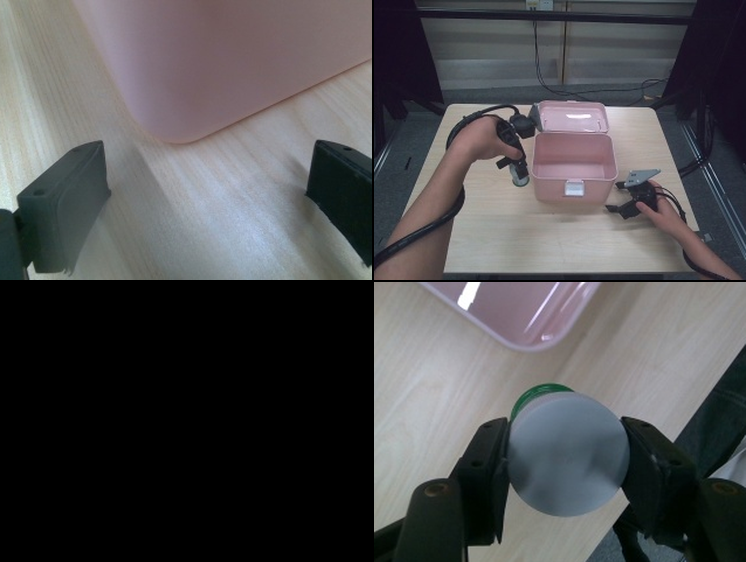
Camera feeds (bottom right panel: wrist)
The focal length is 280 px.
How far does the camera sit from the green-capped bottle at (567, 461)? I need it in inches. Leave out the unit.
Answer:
3.6
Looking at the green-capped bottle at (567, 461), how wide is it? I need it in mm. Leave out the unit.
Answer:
40
